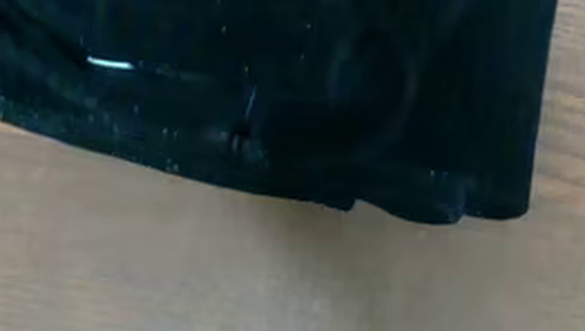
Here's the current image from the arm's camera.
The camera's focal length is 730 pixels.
I need to know: is the surface at <135, 197> nearer the camera than the surface at <264, 36> is?
no
Checking: how far is the surface at <264, 36> from the surface at <449, 249>, in inches? Leave out the unit.
5.3
What distance separates the surface at <391, 110> from the camera, in inches? Leave out the unit.
12.6
Depth estimate for the surface at <184, 267>, please. Report lengths in inches. Leave out the unit.
14.0
how far away is the surface at <135, 197> from the surface at <43, 244>
Report lengths in inches. Leave out the unit.
1.9
